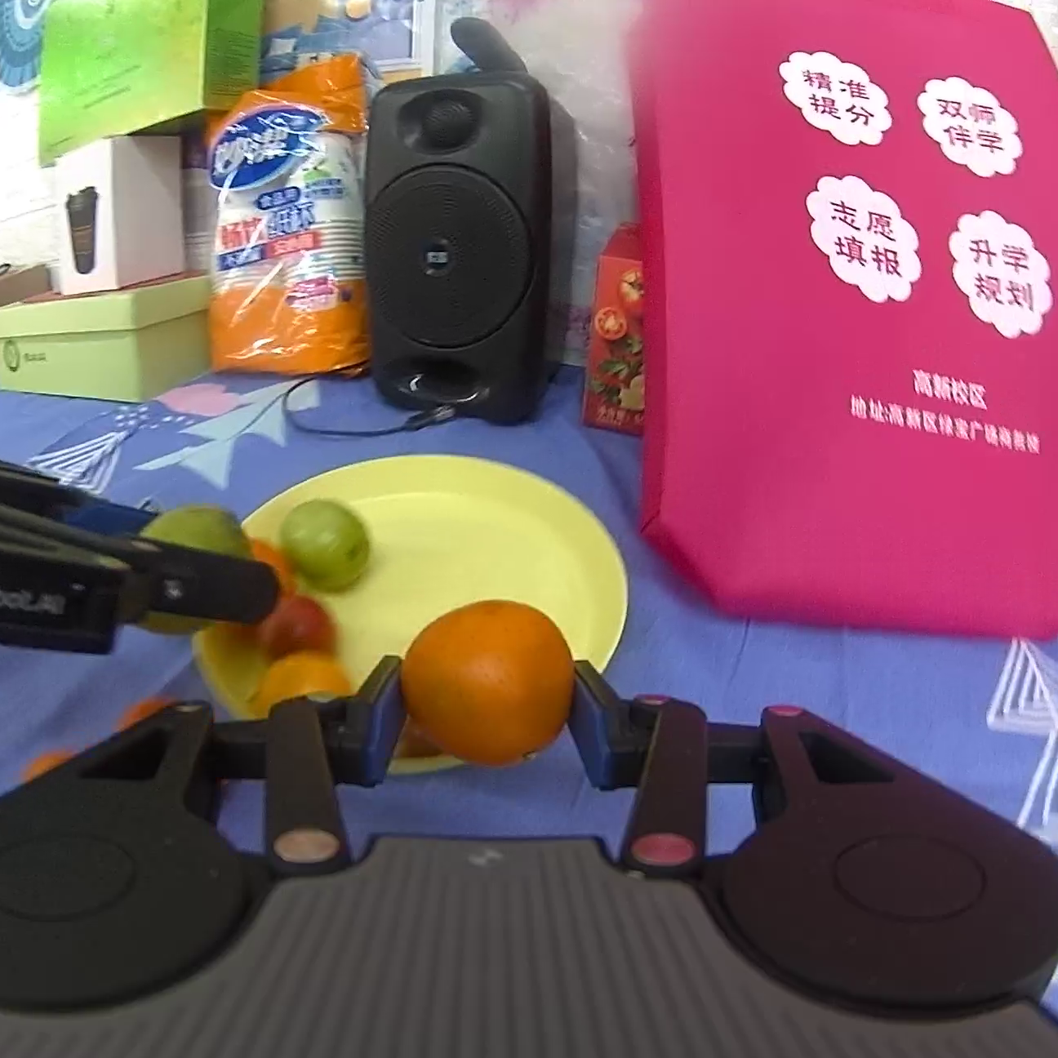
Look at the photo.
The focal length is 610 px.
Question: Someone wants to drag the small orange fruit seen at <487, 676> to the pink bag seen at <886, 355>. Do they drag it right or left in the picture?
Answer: right

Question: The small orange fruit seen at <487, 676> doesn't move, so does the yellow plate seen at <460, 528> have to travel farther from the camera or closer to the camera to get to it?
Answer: closer

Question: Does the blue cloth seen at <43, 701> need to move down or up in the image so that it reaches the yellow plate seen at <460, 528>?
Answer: up

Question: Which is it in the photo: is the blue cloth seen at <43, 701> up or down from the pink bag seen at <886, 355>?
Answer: down

